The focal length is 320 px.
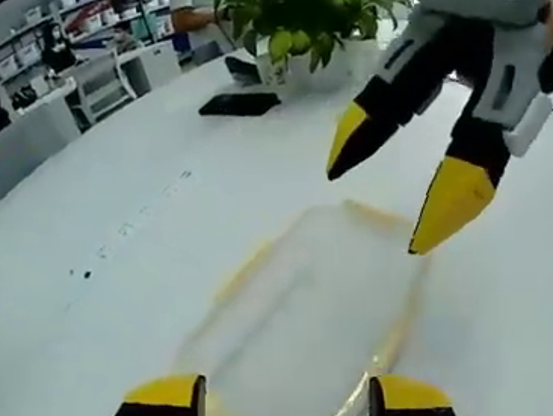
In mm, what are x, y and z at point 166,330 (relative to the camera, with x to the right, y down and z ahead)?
(-99, 107, 259)

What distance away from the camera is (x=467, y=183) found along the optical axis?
115 millimetres

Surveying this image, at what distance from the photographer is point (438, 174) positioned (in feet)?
0.41

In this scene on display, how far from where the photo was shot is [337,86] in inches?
24.23

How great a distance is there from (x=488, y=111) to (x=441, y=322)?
0.17 meters

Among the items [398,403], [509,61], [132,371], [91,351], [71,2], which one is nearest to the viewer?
[398,403]

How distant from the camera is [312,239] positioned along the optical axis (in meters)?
0.31

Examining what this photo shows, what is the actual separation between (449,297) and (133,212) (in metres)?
0.39

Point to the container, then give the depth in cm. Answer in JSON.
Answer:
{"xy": [301, 333], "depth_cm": 23.7}

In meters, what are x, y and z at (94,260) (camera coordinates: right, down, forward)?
(-0.228, 0.062, 0.350)

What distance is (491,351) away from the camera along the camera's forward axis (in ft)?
0.61

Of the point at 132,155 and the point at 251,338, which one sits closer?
the point at 251,338

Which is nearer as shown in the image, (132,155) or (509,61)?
(509,61)

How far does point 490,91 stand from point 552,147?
17.33 inches

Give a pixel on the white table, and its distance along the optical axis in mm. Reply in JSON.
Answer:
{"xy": [82, 310], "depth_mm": 291}

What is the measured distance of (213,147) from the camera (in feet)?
1.68

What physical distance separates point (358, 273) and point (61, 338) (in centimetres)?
31.5

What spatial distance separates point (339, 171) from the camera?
0.19m

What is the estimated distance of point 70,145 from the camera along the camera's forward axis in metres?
0.76
